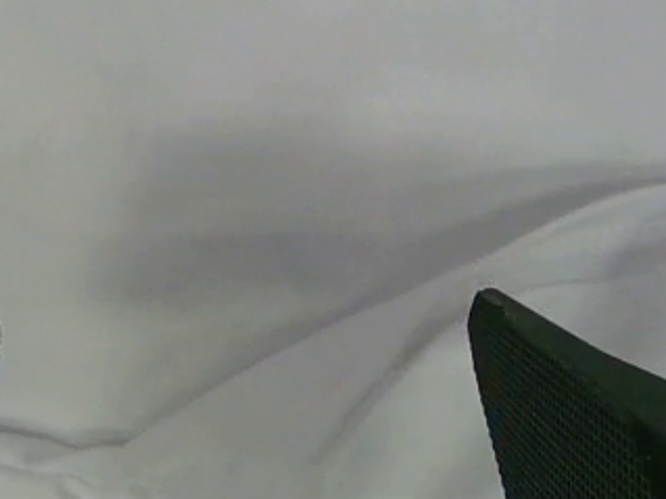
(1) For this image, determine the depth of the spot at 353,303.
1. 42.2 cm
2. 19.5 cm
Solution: 2
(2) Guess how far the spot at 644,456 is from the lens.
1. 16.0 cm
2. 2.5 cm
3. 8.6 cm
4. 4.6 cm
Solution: 3
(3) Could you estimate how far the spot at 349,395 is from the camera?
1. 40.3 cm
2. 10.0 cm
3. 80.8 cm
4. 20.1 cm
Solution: 4
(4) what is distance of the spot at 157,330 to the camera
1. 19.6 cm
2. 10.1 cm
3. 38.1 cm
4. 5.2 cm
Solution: 1
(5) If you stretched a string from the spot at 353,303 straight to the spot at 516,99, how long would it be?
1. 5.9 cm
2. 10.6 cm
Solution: 1
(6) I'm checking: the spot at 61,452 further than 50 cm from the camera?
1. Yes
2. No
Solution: 2
